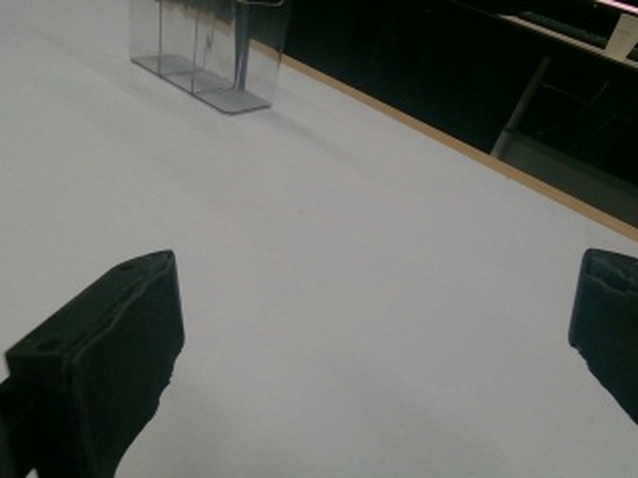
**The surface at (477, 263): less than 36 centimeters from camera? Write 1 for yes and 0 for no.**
1

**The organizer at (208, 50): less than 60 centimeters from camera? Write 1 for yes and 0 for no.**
1

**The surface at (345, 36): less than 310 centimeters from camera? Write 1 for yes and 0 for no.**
1

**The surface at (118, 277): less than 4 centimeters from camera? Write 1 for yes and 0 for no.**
0

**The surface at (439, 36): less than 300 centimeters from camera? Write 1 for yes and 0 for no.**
1

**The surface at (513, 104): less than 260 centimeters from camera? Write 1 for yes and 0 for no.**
1

